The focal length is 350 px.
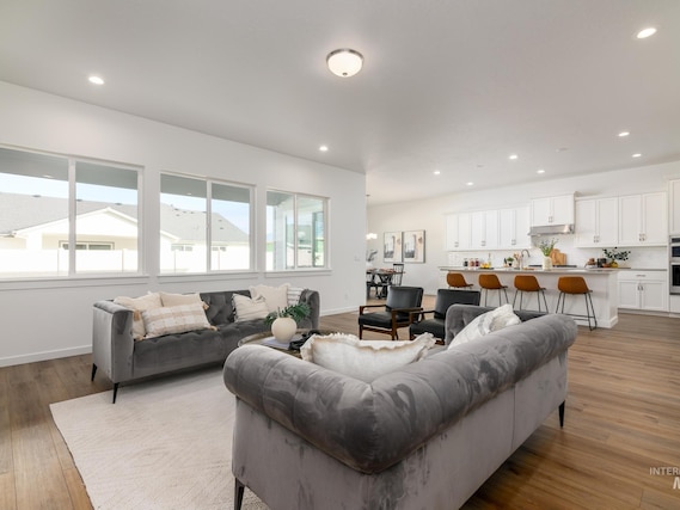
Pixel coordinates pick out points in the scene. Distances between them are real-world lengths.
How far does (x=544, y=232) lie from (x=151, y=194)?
25.1 ft

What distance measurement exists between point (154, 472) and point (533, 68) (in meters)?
4.24

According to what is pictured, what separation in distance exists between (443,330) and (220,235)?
12.0 ft

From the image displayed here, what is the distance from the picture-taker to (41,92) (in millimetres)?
3921

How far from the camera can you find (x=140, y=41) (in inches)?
115

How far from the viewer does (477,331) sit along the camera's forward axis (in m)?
1.95

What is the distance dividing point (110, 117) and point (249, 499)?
455cm

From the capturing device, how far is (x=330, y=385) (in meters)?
1.09

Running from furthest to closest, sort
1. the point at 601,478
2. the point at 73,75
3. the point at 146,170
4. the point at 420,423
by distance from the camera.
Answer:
the point at 146,170
the point at 73,75
the point at 601,478
the point at 420,423

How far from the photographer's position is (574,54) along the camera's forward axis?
9.61 ft

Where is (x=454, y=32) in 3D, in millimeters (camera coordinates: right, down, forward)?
(909, -1749, 2697)

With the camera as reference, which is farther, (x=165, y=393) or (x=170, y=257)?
(x=170, y=257)

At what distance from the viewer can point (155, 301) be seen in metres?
3.38

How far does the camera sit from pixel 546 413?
200cm

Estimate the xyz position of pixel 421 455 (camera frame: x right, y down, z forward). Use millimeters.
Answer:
(268, 657, 1124)

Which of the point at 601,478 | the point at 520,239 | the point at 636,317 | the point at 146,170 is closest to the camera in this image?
the point at 601,478

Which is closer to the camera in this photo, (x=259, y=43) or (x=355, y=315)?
(x=259, y=43)

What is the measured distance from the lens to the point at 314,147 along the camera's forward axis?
565 cm

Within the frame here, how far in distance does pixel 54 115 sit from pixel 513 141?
596 centimetres

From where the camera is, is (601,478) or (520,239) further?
(520,239)

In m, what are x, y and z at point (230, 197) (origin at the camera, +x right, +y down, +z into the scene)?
(-1.73, -0.91, 5.58)

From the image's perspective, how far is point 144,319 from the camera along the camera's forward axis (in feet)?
10.4

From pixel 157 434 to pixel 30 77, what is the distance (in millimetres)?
3732
